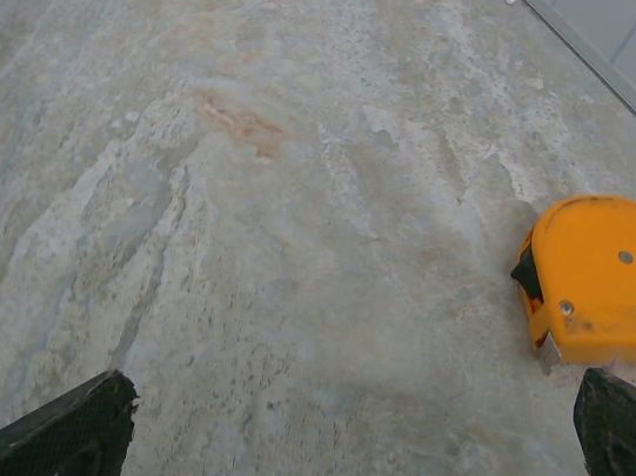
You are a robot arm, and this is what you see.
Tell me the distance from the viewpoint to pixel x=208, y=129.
Roughly 8.1 in from the viewpoint.
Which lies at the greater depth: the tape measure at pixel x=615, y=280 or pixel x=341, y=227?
Looks like pixel x=341, y=227.
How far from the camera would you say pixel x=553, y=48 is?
Close to 9.4 in.
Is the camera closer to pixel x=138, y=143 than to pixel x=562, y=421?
No
